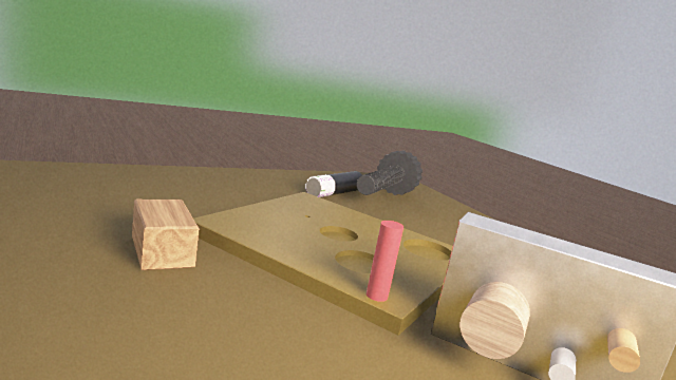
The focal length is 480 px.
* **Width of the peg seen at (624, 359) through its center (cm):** 1
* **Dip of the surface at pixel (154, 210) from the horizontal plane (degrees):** 0
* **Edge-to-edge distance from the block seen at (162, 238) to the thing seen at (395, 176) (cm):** 18
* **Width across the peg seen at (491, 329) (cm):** 3
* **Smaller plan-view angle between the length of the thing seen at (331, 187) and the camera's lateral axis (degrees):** 51
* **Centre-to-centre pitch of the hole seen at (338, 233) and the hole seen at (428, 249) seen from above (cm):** 7
